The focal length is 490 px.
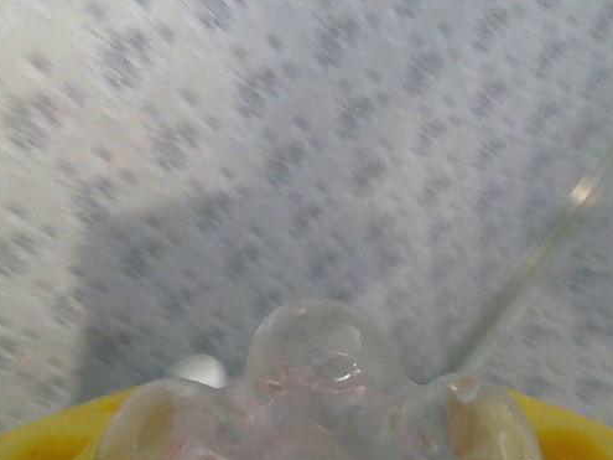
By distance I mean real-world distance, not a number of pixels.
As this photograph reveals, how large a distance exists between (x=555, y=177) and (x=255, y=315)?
49.7cm

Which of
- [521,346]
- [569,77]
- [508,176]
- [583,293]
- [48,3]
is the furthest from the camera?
[521,346]

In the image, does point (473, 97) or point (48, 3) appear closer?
point (48, 3)

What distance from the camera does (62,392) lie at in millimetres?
552

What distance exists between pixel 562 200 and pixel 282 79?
1.871ft

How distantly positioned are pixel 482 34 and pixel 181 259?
0.398m

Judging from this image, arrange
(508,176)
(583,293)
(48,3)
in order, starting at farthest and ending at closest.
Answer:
(583,293) > (508,176) > (48,3)

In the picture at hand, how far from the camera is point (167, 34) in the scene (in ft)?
1.224

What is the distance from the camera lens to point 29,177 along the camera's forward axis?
0.390 meters

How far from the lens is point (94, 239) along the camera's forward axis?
0.452m

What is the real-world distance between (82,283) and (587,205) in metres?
0.752

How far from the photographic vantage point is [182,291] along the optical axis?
21.37 inches

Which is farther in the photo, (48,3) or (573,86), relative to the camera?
(573,86)

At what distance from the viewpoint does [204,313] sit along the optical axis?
1.901 feet

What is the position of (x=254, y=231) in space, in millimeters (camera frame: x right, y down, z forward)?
(-58, 1, 537)

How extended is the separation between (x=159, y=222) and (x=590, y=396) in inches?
28.30

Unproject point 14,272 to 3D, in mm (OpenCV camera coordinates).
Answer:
(-267, 38, 434)

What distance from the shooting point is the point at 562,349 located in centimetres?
81.3

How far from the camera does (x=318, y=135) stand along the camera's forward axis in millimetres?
497

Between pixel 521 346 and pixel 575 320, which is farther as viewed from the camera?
pixel 521 346

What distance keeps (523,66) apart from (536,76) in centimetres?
3.4

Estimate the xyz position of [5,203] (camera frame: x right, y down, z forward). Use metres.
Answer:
(-0.250, -0.022, 0.394)

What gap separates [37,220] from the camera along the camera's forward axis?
0.415 meters
